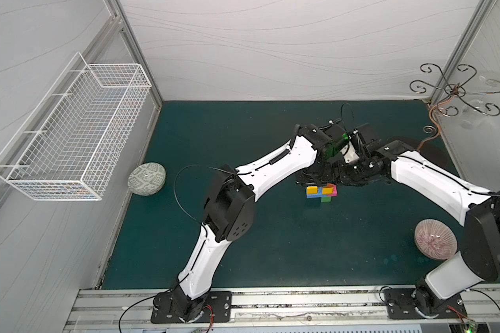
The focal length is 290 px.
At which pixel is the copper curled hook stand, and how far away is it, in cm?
(450, 92), 82.5 cm
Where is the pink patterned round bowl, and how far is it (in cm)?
(436, 240), 84.7 cm
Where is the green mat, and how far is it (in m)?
(393, 234), 0.842 m
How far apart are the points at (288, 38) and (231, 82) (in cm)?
31.7
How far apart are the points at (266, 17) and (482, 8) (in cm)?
70.1
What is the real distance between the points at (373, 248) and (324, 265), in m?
0.158
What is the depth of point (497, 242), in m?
0.450
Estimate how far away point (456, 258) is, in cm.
53.4
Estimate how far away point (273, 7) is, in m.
0.946
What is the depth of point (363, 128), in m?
0.711
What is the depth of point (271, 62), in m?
1.129
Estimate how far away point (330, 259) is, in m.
0.832
